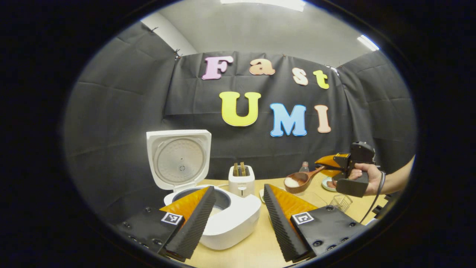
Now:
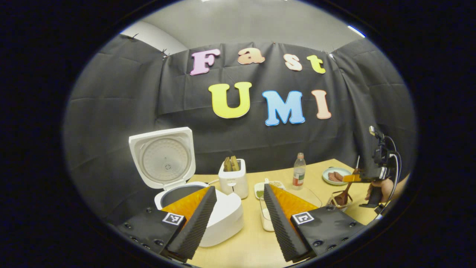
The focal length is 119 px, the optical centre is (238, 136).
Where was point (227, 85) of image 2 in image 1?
[238, 94]
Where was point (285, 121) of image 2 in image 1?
[288, 133]
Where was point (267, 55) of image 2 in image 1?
[277, 68]
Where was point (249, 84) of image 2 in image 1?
[258, 95]
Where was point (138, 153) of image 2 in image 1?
[154, 151]
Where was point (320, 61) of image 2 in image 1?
[325, 77]
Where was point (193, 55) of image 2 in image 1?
[206, 59]
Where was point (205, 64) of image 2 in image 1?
[218, 70]
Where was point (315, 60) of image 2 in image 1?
[320, 76]
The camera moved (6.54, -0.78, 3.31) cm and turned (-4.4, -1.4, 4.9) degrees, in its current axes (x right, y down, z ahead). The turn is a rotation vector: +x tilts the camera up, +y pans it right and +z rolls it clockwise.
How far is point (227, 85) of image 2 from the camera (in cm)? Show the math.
Same point in image 1: (238, 94)
Lens distortion: too large to triangulate
Estimated depth ≈ 81.8 cm
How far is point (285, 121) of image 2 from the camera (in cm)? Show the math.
Same point in image 1: (288, 133)
Lens distortion: small
Without the rotation = (288, 133) rotated by (4.4, 1.4, -4.9) degrees = (291, 119)
Disparity in x = 291 - 285 = 6 px, too small to triangulate
Estimated depth ≈ 85.3 cm
